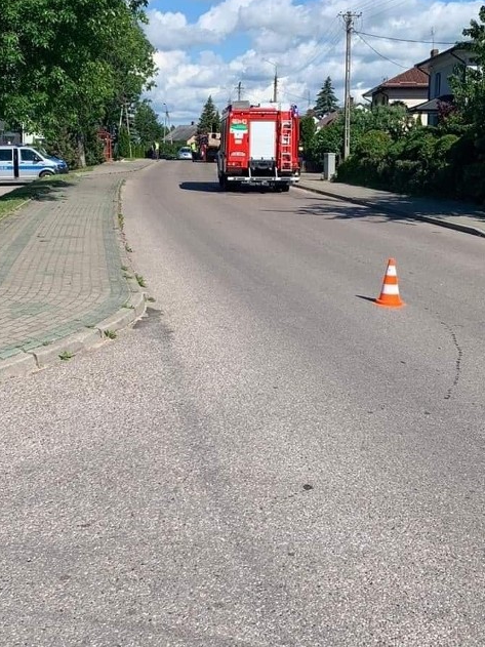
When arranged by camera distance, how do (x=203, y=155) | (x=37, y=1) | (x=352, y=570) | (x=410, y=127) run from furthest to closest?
(x=203, y=155), (x=410, y=127), (x=37, y=1), (x=352, y=570)

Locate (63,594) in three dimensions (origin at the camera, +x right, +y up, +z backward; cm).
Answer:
(-74, -110, -346)

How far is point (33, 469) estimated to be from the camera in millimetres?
4732

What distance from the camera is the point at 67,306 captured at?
27.8ft

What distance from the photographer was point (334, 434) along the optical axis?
17.5 ft

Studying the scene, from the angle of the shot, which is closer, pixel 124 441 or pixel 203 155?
pixel 124 441

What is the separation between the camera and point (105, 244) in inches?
531

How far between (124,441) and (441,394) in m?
2.49

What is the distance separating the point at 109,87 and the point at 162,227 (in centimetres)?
877

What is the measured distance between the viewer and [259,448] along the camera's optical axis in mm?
5076

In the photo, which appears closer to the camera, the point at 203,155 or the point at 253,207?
the point at 253,207

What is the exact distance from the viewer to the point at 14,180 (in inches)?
1574

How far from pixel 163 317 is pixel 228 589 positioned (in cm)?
540

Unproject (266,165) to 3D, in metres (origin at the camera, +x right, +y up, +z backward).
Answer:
(0.89, 5.91, -29.96)

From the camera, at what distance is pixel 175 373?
21.8 feet

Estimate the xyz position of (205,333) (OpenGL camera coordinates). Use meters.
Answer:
(-0.37, -0.09, -8.05)

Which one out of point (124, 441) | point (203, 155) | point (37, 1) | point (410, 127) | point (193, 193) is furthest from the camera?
point (203, 155)

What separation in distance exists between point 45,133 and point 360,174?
19020 millimetres

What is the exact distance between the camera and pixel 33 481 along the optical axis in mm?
4569

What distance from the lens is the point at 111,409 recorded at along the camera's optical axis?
5774 mm

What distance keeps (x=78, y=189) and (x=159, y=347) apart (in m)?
22.7

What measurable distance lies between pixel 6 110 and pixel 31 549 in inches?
586
